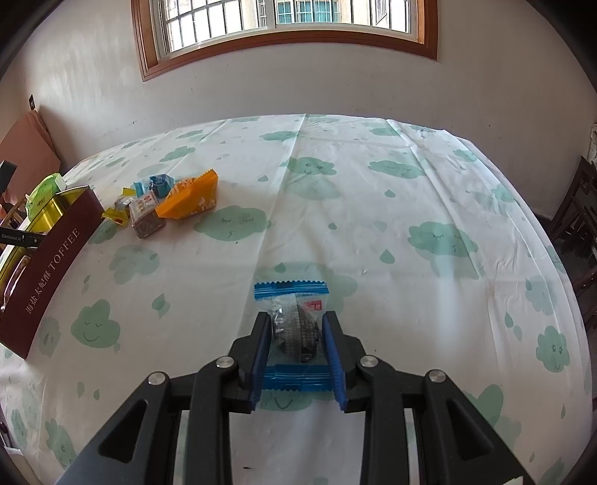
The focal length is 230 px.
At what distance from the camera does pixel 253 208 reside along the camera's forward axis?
0.20 metres

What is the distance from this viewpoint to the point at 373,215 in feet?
0.62

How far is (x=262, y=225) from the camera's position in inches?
7.35

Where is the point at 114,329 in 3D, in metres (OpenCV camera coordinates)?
(-0.135, 0.054, 0.127)

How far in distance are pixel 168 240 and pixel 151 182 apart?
0.317 feet

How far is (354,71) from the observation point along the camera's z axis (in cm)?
74.9

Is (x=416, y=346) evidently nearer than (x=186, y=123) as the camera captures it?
Yes

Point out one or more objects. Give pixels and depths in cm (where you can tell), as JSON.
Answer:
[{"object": "wood-framed window", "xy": [287, 29]}, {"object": "dark round snack", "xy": [294, 328], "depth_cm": 11.1}, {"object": "bench", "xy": [410, 208], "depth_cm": 19.3}]

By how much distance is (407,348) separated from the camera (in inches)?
4.45

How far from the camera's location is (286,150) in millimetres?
283

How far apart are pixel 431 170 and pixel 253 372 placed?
0.983 ft

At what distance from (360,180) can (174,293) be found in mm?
204

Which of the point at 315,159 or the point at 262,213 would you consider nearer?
the point at 262,213

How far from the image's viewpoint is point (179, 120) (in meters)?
1.02

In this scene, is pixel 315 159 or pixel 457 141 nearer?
pixel 315 159

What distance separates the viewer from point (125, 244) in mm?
186

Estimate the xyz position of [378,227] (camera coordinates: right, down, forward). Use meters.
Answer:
(0.070, -0.025, 0.178)

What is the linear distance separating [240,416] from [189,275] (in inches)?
4.12
